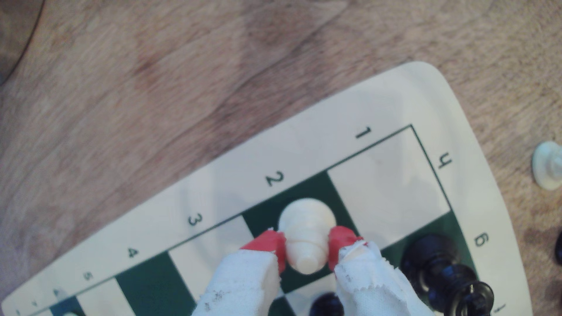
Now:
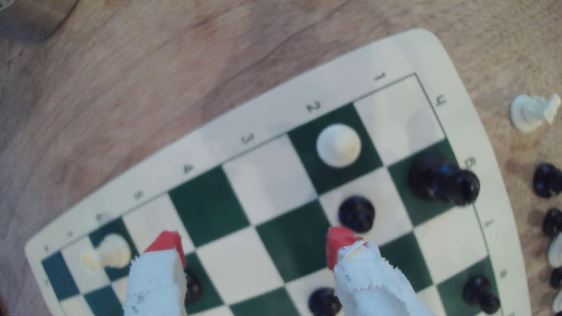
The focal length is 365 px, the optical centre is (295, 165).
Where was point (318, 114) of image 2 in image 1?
[282, 188]
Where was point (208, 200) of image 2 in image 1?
[158, 287]
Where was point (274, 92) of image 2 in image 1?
[224, 158]
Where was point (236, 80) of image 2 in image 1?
[180, 144]
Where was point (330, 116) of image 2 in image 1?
[297, 190]
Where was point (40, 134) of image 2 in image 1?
[0, 191]
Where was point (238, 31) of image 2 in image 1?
[182, 78]
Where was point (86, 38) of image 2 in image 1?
[33, 87]
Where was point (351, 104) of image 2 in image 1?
[325, 172]
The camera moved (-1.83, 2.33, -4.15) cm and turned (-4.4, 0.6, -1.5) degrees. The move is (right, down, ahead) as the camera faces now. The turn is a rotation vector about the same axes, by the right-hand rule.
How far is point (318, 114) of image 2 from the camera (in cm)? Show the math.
Same point in image 1: (282, 188)
Lens distortion: small
Without the rotation = (282, 188) rotated by (4.4, -0.6, 1.5) degrees = (278, 160)
Shift in y = 160 - 114 = 46 px
Pixels from centre = 160 - 165 = -5 px
Depth = (focal length * move down - pixels from centre * move ahead) / shift = (365 * 2.33 - (-5) * (-4.15)) / 46 = (850.45 - 20.75) / 46 = 829.7 / 46 = 18.0 cm
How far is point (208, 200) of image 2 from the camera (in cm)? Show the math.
Same point in image 1: (158, 287)
Lens distortion: too large to triangulate
Depth ≈ 18.9 cm
